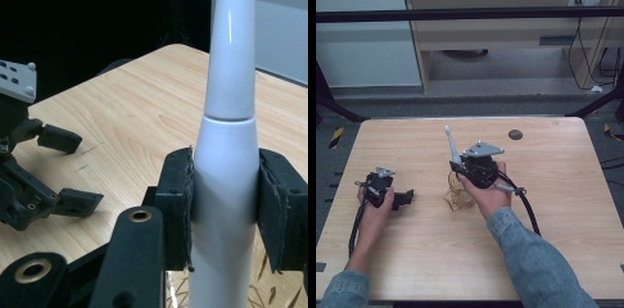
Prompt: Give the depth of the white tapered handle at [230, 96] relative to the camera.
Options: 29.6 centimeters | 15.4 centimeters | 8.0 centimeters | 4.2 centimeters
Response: 8.0 centimeters

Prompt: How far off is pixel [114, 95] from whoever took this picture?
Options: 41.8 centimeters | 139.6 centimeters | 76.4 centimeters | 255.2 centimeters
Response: 41.8 centimeters

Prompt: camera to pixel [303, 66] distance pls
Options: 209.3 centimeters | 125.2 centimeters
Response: 125.2 centimeters

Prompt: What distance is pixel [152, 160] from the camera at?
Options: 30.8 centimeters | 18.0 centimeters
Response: 30.8 centimeters

